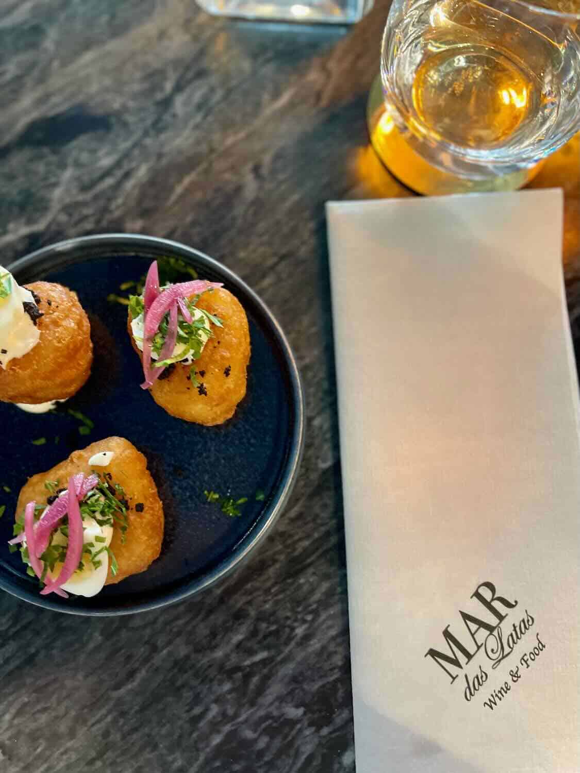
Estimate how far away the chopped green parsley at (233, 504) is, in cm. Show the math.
Opposite edges: (203, 495), (263, 498)
Physical size ~ 2.3 cm
Size in the image = sqrt((263 - 203)**2 + (498 - 495)**2) = 60 px
Focal length ~ 660 px
Distance from the camera = focal length * physical size / size in the image = 660 * 2.3 / 60 = 25.3 cm
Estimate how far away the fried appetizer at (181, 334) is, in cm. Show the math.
Opposite edges: (196, 279), (197, 424)
Physical size ~ 5.5 cm
Size in the image = sqrt((197 - 196)**2 + (424 - 279)**2) = 145 px
Distance from the camera = focal length * physical size / size in the image = 660 * 5.5 / 145 = 25.0 cm
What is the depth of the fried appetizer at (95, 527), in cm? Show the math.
Opposite edges: (10, 545), (150, 473)
Physical size ~ 5.8 cm
Size in the image = sqrt((150 - 10)**2 + (545 - 473)**2) = 157 px
Distance from the camera = focal length * physical size / size in the image = 660 * 5.8 / 157 = 24.4 cm
